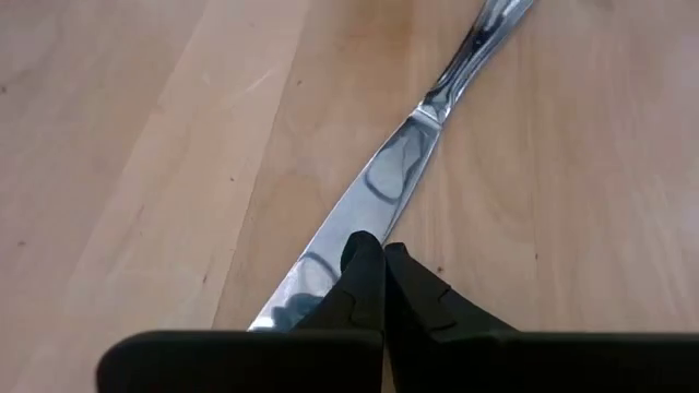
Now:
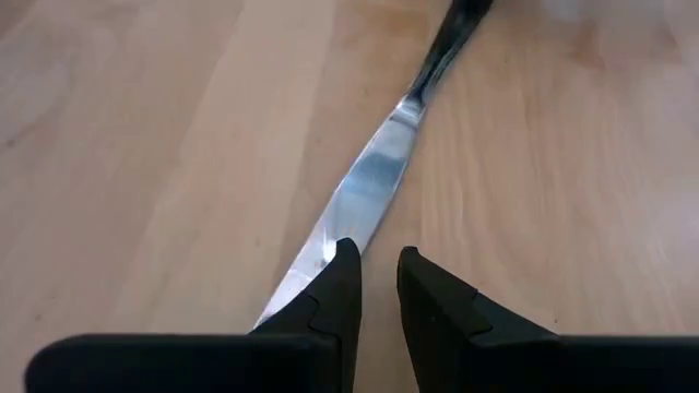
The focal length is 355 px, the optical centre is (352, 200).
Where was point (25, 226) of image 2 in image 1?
out of view
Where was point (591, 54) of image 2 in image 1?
out of view
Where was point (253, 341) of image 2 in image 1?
on the gripper
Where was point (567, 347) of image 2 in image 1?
on the gripper
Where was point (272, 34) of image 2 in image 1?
out of view
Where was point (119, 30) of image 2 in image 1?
out of view
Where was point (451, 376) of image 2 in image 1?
on the gripper
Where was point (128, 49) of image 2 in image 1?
out of view
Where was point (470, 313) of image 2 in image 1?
on the gripper
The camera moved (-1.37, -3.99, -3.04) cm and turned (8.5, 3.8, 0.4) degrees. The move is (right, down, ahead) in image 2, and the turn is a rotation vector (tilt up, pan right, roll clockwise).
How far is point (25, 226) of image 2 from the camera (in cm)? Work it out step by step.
Match in image 1: out of view, so can't triangulate
Depth ≈ 11.7 cm
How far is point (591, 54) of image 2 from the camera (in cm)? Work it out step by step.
Match in image 1: out of view, so can't triangulate
Depth ≈ 17.6 cm
